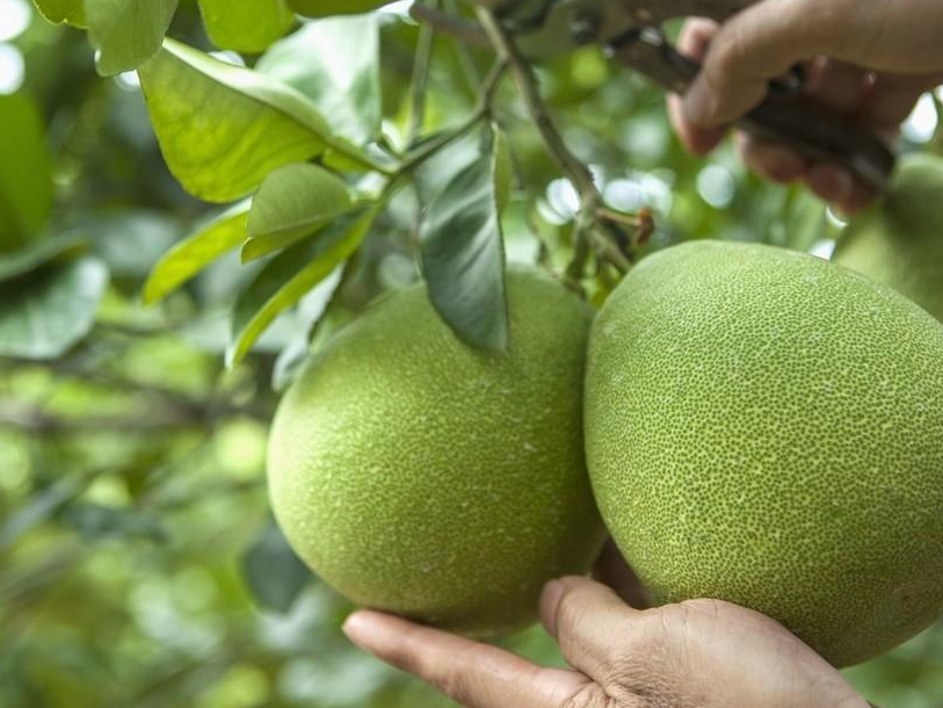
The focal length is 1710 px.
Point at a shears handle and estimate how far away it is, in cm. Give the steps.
Location: (773, 114)
Endpoints: (614, 44), (892, 170)
Span in pixels = sqrt((892 - 614)**2 + (170 - 44)**2) = 305 px
Real span ~ 10.5 cm
Depth = focal length * real span / span in pixels = 1710 * 10.5 / 305 = 58.9 cm
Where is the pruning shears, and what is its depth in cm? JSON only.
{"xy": [661, 62], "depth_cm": 58.2}
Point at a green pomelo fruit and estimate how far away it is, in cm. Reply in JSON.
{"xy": [793, 442], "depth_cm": 44.5}
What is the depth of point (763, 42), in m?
0.537
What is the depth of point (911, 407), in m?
0.448
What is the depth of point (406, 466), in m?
0.493
